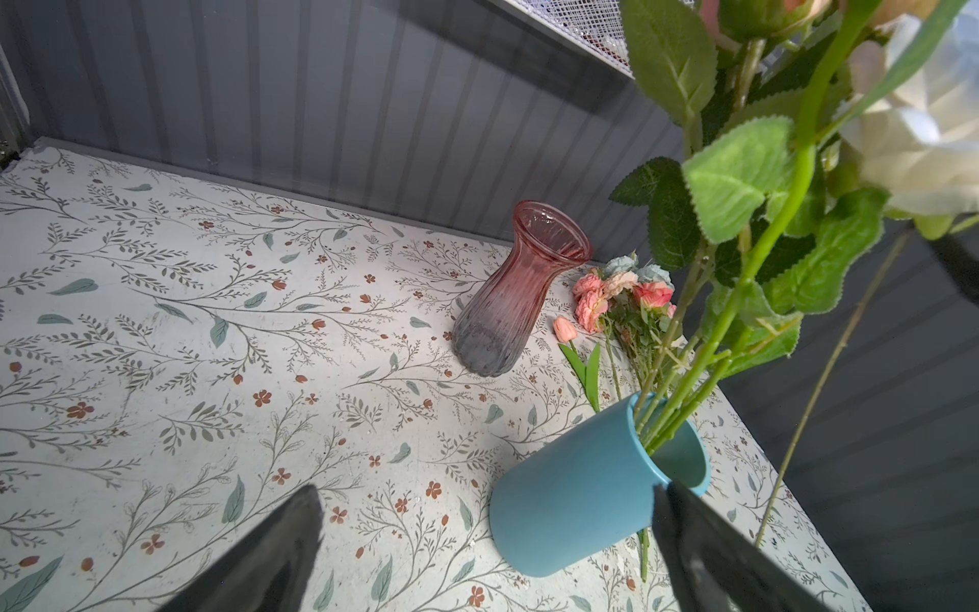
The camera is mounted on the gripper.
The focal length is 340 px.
Q1. Starting at the blue vase near (572, 500) in the picture, which horizontal direction leads away from the green rose stem near (797, 189), right or left?
(A) right
(B) left
A1. (B)

Q2. Tearing strips off a print of this image starting at its bottom, which of the green rose stem near (797, 189) or the blue vase near (572, 500) is torn away first?
(A) the blue vase
(B) the green rose stem
A2. (A)

Q3. Sweeping your eyes across the image from right to left, which do you reach first, the green rose stem near (797, 189) or the blue vase near (572, 500)?
(A) the green rose stem
(B) the blue vase
A3. (A)

Q4. Taking the top-left corner as the origin, which would have the minimum y pixel coordinate, the green rose stem near (797, 189) or the blue vase near (572, 500)?
(A) the green rose stem
(B) the blue vase
A4. (A)

Q5. First claim: the green rose stem near (797, 189) is closer to the camera than the blue vase near (572, 500). Second claim: the blue vase near (572, 500) is closer to the camera than the green rose stem near (797, 189). Which should be accepted, the first claim or the second claim?
(A) the first claim
(B) the second claim
A5. (A)

